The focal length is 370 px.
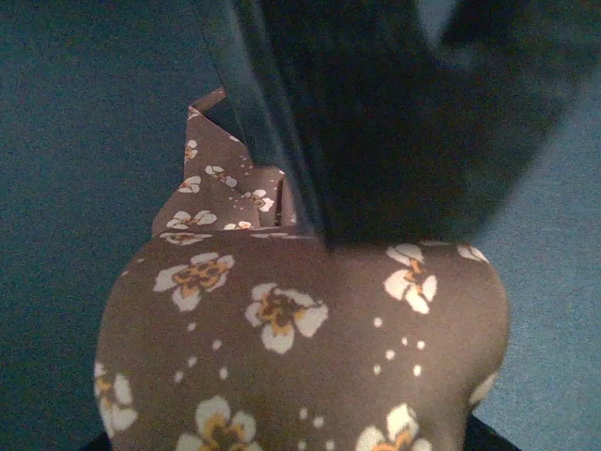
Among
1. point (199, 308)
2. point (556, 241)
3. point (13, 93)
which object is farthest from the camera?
point (13, 93)

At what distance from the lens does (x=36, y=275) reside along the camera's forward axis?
116 mm

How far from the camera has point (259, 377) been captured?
0.042 meters

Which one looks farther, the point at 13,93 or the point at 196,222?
the point at 13,93

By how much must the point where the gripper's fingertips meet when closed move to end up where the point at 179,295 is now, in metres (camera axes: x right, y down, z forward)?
(-0.018, -0.024, -0.044)

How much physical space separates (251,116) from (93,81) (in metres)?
0.098

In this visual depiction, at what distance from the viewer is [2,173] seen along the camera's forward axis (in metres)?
0.131

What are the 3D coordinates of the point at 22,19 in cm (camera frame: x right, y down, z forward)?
(-12.6, -9.4, 16.5)

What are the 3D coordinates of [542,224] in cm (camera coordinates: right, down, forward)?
(8.1, -0.1, 12.3)

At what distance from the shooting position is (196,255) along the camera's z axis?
59 millimetres

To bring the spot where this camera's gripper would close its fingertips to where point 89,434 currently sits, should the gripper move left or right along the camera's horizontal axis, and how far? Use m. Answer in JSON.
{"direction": "left", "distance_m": 0.058}

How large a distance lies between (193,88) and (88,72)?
0.046 m

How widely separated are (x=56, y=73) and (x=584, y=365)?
215 mm

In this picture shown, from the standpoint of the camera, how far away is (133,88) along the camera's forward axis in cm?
14.8

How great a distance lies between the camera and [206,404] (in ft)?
0.135

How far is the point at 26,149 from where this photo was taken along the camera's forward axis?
0.445 feet

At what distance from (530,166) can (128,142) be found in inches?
5.83

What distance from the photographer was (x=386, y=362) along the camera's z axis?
4.2 centimetres

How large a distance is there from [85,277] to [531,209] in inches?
5.86

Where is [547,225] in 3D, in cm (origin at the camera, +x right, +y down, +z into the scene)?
(8.3, -0.1, 12.2)

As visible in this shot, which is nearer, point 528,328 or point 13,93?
point 528,328

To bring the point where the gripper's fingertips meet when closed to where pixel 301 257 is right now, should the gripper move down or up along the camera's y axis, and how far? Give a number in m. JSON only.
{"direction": "up", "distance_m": 0.029}

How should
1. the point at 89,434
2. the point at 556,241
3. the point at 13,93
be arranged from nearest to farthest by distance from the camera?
the point at 89,434, the point at 556,241, the point at 13,93

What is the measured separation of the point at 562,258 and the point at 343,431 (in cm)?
11.2

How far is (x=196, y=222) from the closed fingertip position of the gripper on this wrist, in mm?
53

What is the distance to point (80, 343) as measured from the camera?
0.354ft
